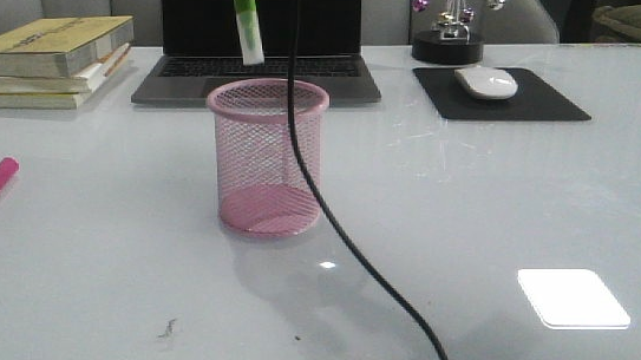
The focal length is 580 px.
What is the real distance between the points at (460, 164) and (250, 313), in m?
0.286
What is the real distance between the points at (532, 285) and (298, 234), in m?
0.163
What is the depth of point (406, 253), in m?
0.418
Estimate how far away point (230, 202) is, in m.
0.430
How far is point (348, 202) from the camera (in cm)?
49.0
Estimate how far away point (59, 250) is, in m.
0.425
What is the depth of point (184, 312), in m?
0.362
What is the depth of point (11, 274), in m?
0.399
